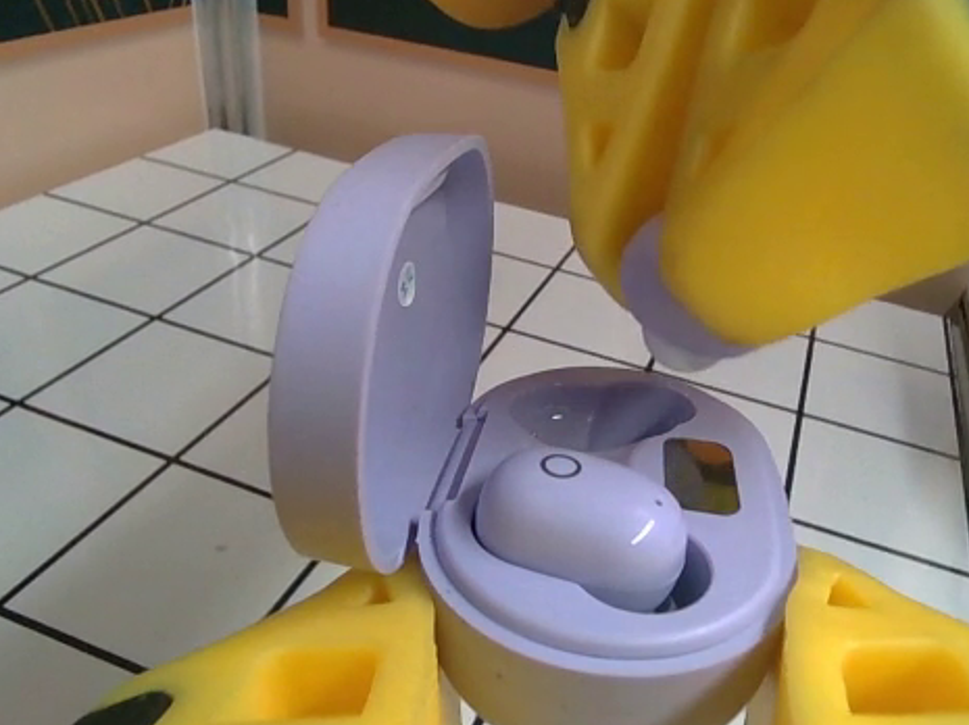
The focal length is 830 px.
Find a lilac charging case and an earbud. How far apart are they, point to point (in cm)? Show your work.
Lilac charging case: at (386, 446), depth: about 8.5 cm
Earbud: at (572, 515), depth: about 7.7 cm
Gap across the image: about 2.0 cm
Depth gap = 8.5 - 7.7 = 0.8 cm
Total distance = sqrt(gap across the image^2 + depth gap^2) = sqrt(2.0^2 + 0.8^2) = 2.2 cm
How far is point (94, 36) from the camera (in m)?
0.676
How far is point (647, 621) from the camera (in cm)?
7.2
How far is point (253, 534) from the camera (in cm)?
38.1
